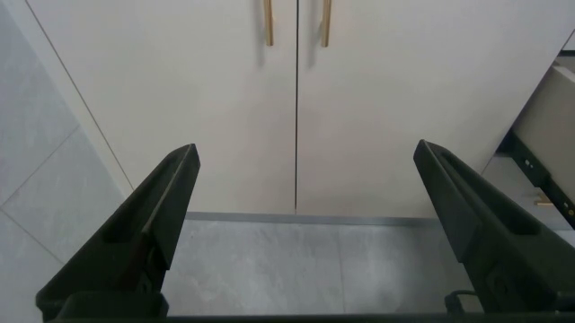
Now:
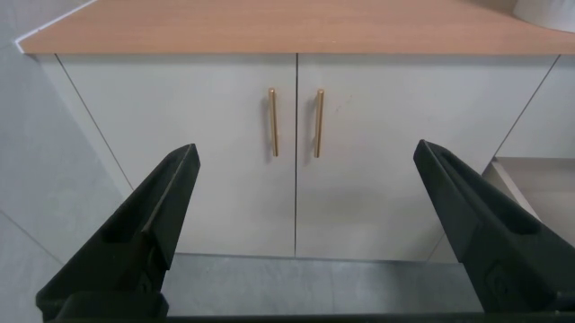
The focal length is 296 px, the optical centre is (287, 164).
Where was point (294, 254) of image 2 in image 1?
[294, 212]
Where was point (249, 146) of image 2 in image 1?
[235, 39]
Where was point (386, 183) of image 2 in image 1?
[412, 99]
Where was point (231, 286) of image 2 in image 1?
[220, 252]
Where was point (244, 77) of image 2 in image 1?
out of view
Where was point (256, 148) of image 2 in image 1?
[245, 42]
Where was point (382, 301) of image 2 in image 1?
[397, 269]
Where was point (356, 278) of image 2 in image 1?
[367, 242]
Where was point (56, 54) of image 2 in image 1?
out of view
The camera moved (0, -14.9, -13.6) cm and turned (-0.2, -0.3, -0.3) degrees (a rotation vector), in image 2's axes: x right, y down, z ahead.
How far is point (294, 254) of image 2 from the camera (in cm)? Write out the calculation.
Match in image 1: (294, 212)
Lens distortion: small
Corrected for the turn = (294, 212) rotated by (0.2, 0.3, 0.3) degrees = (295, 211)
Disparity in y = 211 - 254 = -43 px
Pixels from centre = 211 - 164 = 47 px
Depth = (focal length · move down - pixels from centre · move ahead) / disparity = (296 · (-14.9) - 47 · (-13.6)) / (-43) = (-4410.4 - (-639.2)) / (-43) = -3771.2 / (-43) = 87.7 cm
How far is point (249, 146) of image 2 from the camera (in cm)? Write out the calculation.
Match in image 1: (235, 39)
Lens distortion: small
Corrected for the turn = (235, 39) rotated by (0.2, 0.3, 0.3) degrees = (237, 38)
Disparity in y = 38 - 146 = -108 px
Pixels from centre = 38 - 164 = -126 px
Depth = (focal length · move down - pixels from centre · move ahead) / disparity = (296 · (-14.9) - (-126) · (-13.6)) / (-108) = (-4410.4 - 1713.6) / (-108) = -6124 / (-108) = 56.7 cm
